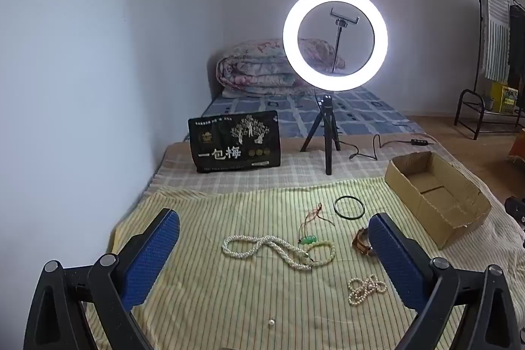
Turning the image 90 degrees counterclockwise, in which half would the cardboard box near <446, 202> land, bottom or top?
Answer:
top
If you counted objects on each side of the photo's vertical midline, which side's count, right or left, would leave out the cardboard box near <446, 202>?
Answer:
left
